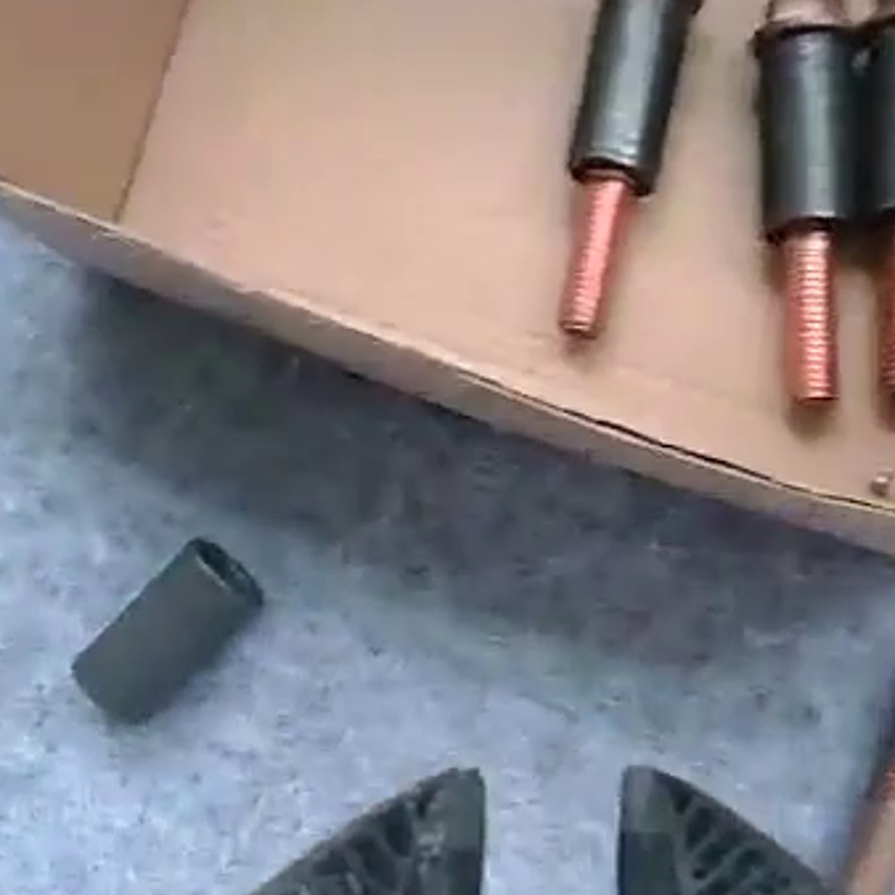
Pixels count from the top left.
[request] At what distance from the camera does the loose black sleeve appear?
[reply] 0.23 metres
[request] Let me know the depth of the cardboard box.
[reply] 0.22 metres
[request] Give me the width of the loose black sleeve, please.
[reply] 0.02 metres
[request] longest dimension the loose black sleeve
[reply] 0.04 metres
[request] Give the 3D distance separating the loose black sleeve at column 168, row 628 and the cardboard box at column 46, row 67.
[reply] 0.10 metres
